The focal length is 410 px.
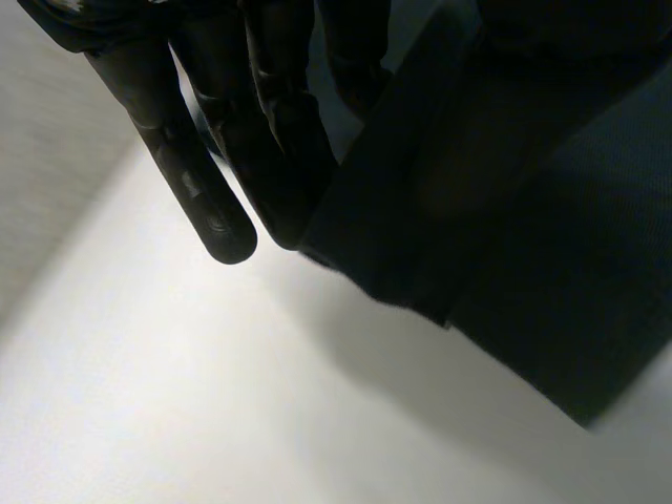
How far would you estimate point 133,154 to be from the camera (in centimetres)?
60.5

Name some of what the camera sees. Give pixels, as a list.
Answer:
- cloth [524, 231]

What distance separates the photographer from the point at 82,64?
0.55 metres

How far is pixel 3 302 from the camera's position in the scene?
0.57 metres

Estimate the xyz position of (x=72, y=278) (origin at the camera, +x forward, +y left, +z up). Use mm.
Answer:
(526, 340, -30)

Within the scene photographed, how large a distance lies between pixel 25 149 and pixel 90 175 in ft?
0.26

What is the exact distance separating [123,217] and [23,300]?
0.675 feet

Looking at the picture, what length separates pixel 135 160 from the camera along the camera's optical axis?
1.949ft

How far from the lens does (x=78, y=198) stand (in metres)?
0.59

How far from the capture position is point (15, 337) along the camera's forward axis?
0.53m

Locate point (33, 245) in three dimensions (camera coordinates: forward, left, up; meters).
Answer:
(0.569, 0.424, 0.014)

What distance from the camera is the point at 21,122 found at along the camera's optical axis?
52.3 cm

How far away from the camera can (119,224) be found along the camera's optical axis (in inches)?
20.97

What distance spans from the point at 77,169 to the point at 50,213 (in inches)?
2.81

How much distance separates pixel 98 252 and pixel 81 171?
138mm
